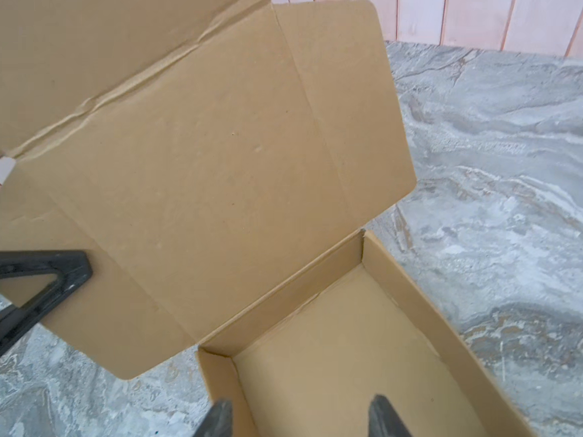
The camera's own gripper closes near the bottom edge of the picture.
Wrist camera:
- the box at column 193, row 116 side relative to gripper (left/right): Left.
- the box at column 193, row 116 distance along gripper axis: 4.4 in.
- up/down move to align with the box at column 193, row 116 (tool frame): Up by 2.2 in.
